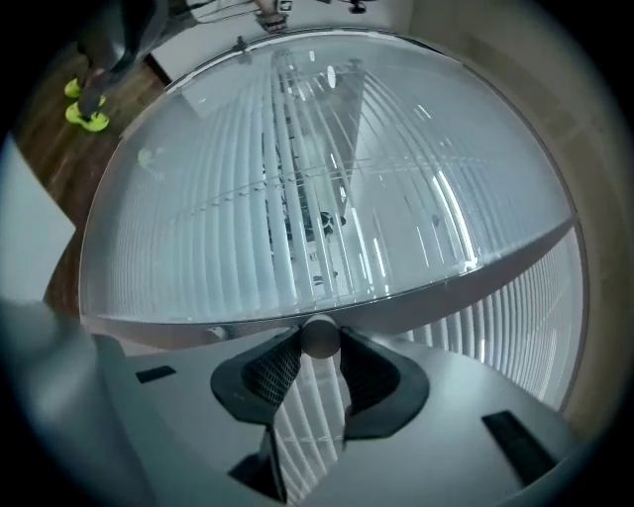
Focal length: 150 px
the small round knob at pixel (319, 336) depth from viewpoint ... 0.102 metres
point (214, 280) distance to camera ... 0.131 metres
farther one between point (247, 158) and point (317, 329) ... Point (247, 158)
